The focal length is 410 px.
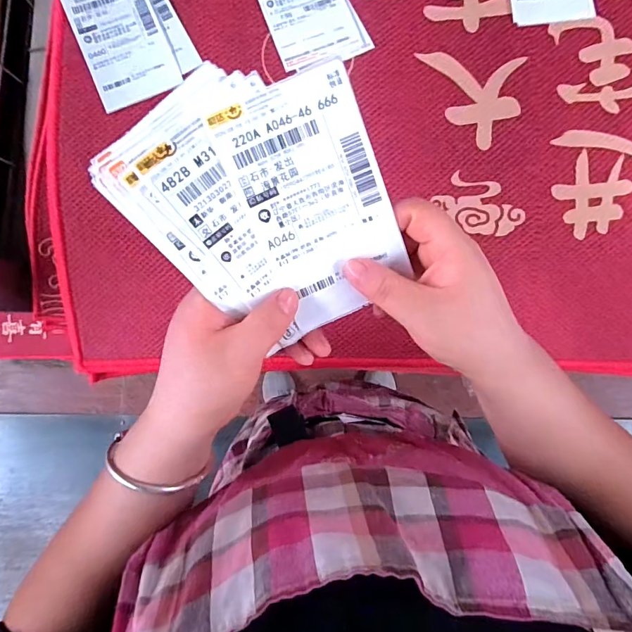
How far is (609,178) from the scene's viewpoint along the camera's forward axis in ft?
1.214

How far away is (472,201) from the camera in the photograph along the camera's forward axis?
0.369 meters

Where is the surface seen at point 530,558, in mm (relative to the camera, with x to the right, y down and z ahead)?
(98, 110, 204)

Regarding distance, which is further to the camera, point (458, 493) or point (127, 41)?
point (127, 41)

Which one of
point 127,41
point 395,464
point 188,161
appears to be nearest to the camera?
point 188,161

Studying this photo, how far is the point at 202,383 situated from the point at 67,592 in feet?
0.500

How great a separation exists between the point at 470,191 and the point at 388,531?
0.287m

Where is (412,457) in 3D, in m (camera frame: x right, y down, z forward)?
(0.061, 0.089, 0.276)

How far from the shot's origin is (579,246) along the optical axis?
38.3 centimetres

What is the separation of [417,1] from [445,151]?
15.0 cm

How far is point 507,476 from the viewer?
258mm

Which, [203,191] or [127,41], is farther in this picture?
[127,41]

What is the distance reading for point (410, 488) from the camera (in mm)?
242

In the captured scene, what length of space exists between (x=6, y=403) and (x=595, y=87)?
1557 millimetres

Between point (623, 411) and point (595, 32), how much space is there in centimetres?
114.7

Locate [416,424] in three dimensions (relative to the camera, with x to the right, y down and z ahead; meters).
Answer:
(0.107, 0.114, 0.460)

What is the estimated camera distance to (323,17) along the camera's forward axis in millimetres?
364

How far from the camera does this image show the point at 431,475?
249mm

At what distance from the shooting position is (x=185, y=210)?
204 mm

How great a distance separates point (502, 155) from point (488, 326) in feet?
0.730

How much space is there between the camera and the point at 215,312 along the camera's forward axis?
9.02 inches

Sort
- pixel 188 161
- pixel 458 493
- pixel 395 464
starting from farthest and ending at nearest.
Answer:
pixel 395 464, pixel 458 493, pixel 188 161

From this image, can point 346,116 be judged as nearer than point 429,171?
Yes
